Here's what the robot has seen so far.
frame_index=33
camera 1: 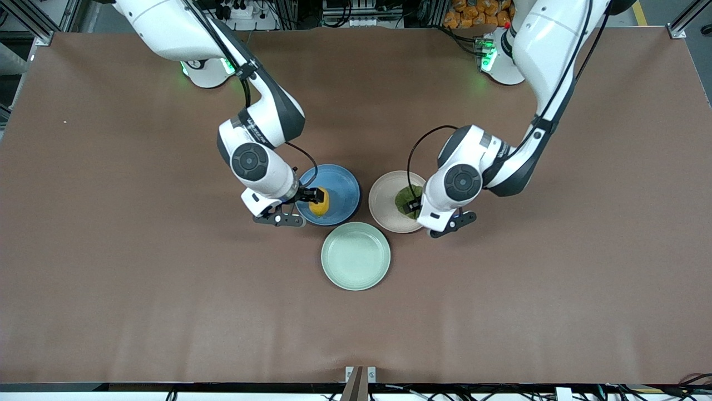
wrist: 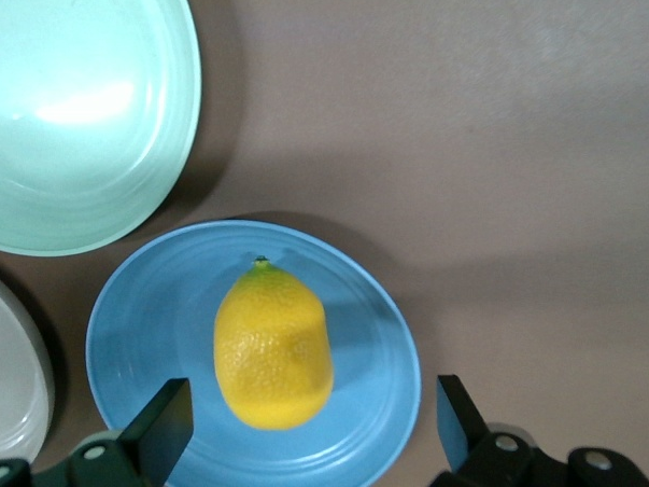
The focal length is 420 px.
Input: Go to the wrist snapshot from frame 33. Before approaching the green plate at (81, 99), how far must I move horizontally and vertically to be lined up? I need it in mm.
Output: left 131, up 123
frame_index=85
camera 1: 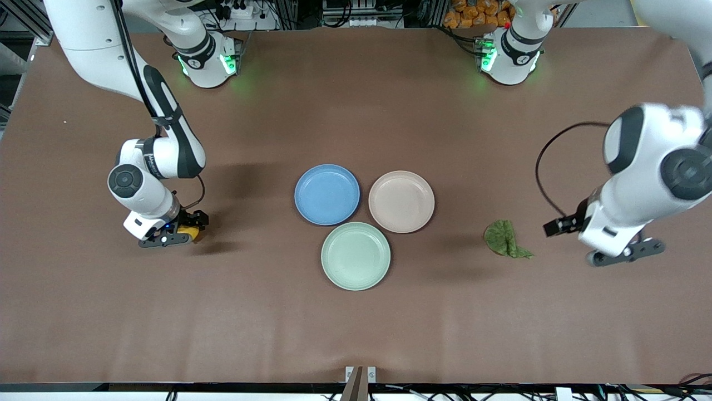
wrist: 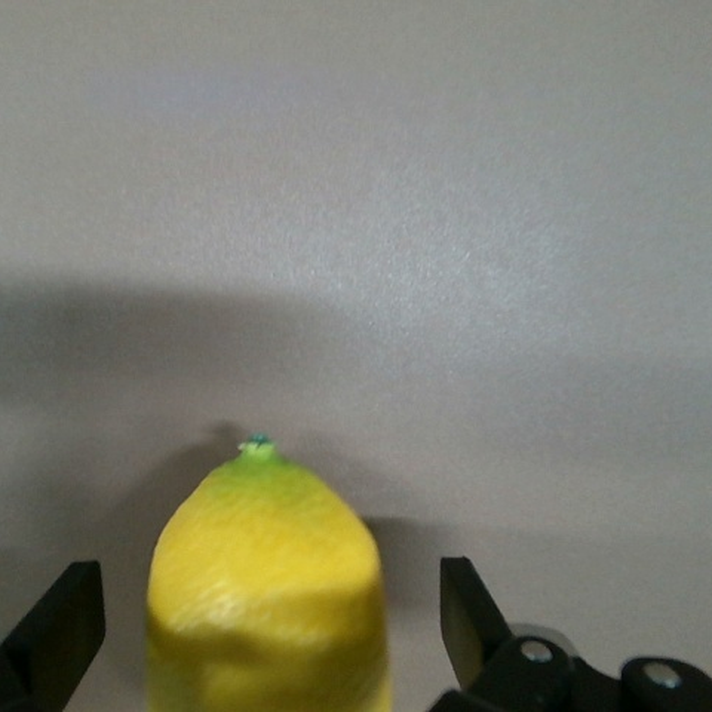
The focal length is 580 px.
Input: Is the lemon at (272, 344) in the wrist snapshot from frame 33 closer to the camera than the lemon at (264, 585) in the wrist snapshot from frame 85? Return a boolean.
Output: false
